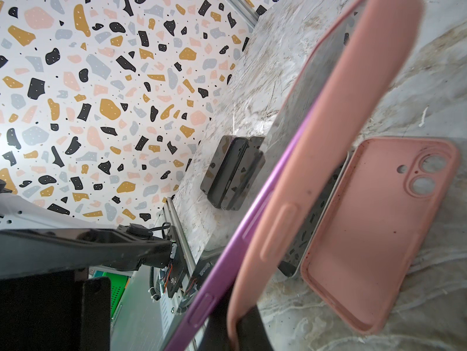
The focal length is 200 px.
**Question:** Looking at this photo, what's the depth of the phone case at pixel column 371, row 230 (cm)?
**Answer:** 17.0 centimetres

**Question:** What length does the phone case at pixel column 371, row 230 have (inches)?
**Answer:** 6.1 inches

